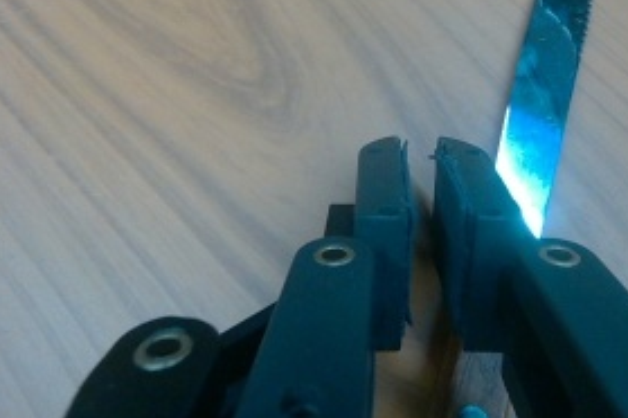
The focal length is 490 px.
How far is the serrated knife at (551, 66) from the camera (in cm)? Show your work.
Real size ≈ 1.5 cm
Endpoints: (518, 60), (577, 72)
Size in the image = √((577 − 518)² + (72 − 60)²) = 60 px
Depth = focal length × real size ÷ size in the image = 490 × 1.5 ÷ 60 = 12.2 cm
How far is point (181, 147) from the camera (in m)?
0.113
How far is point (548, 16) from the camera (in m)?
0.129
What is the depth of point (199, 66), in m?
0.120
